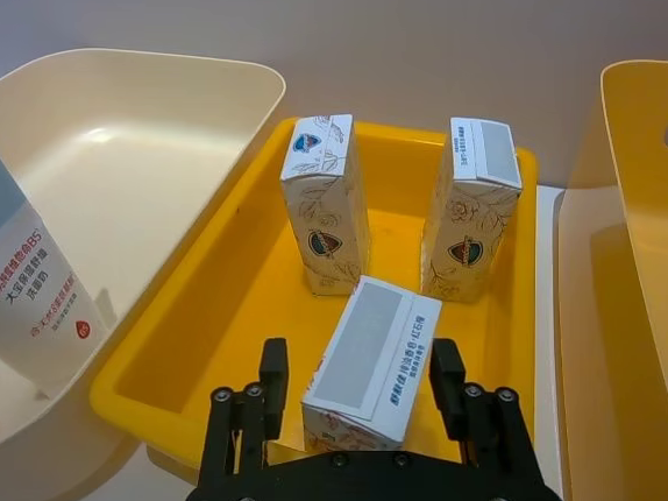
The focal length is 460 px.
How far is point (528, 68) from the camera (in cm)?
33.1
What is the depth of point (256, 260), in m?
0.31
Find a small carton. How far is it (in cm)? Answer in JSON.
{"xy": [478, 183], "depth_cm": 23.1}
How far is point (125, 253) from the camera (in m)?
0.35
